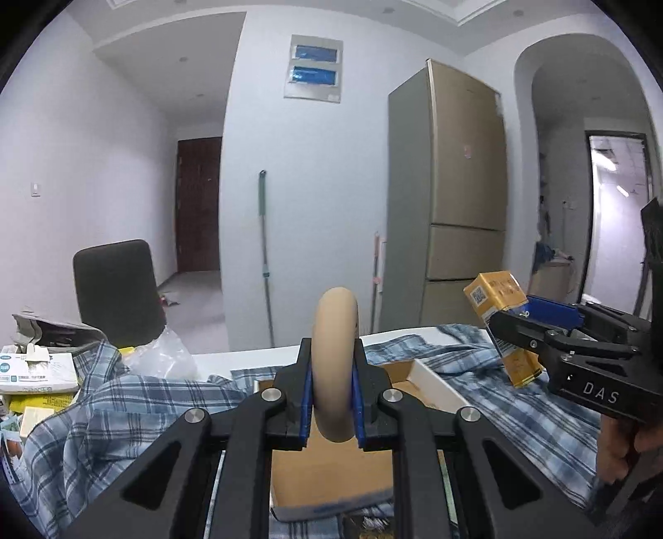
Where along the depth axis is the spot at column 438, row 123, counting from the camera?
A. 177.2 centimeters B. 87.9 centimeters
B. 87.9 centimeters

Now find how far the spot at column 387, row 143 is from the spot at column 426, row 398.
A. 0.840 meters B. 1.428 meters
B. 1.428 meters

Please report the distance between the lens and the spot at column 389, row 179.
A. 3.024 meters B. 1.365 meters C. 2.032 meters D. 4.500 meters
B. 1.365 meters

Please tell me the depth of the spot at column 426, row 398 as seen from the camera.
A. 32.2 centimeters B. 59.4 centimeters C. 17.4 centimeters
A. 32.2 centimeters

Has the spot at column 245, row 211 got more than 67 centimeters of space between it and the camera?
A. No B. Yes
B. Yes

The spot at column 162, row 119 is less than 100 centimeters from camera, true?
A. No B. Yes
A. No

